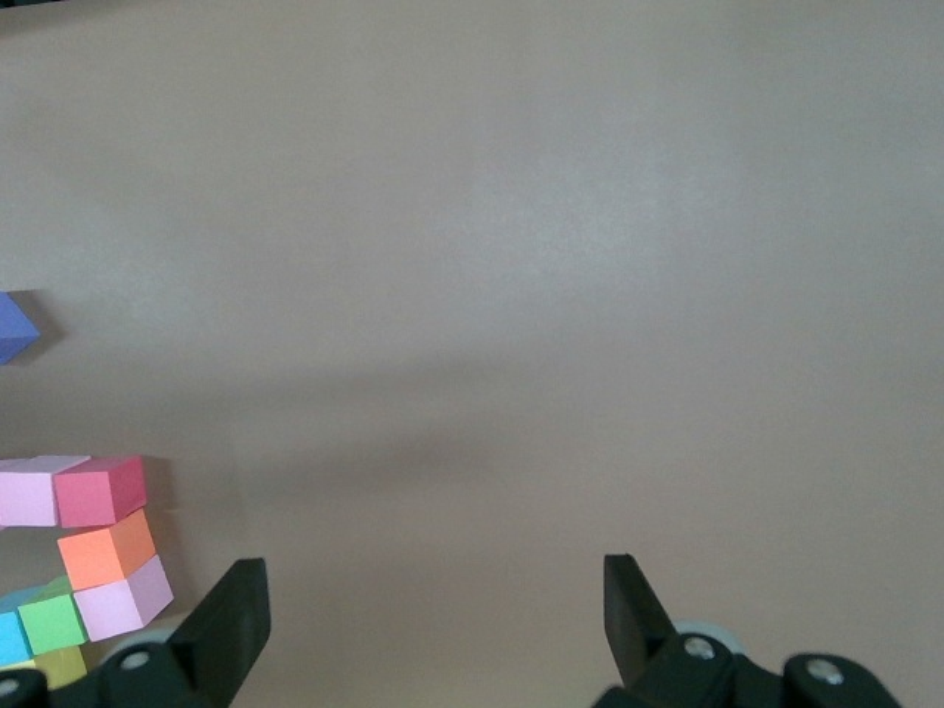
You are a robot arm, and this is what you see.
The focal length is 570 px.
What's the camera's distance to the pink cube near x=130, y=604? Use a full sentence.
From where the picture was taken, the pink cube near x=130, y=604 is about 618 mm away.
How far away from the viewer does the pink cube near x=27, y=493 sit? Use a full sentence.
The depth at the pink cube near x=27, y=493 is 601 mm.
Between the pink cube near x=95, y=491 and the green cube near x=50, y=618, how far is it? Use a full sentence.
The real-world distance between the green cube near x=50, y=618 and the pink cube near x=95, y=491 is approximately 161 mm.
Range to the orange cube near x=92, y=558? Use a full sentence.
The orange cube near x=92, y=558 lies at roughly 612 mm from the camera.
